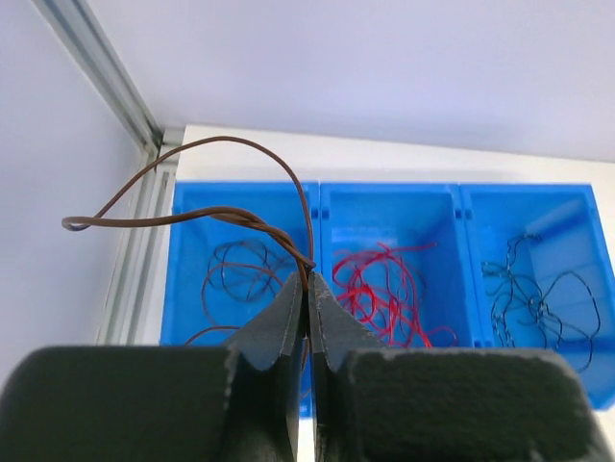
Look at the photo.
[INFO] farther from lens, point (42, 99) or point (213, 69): point (213, 69)
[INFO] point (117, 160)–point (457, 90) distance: 43.8 centimetres
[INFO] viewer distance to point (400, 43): 37.6 centimetres
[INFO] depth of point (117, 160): 49.4 centimetres
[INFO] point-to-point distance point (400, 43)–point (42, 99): 34.8 centimetres
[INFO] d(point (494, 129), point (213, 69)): 37.1 centimetres
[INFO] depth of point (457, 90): 43.5 centimetres
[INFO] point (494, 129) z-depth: 49.9 centimetres
